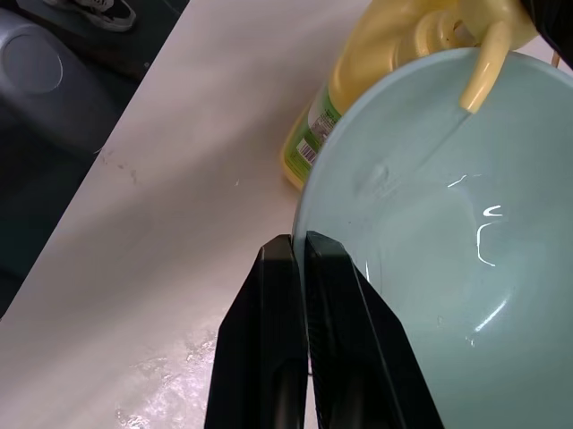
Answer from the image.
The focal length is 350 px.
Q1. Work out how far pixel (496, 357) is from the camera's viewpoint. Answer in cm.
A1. 13.8 cm

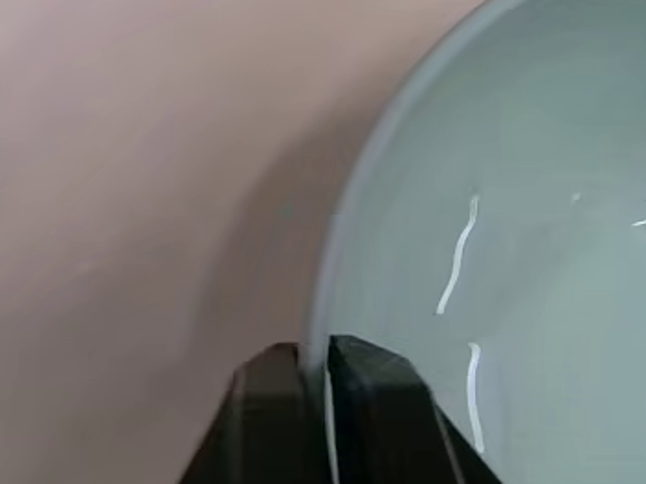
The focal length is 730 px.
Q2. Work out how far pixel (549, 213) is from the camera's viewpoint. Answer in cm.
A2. 12.7 cm

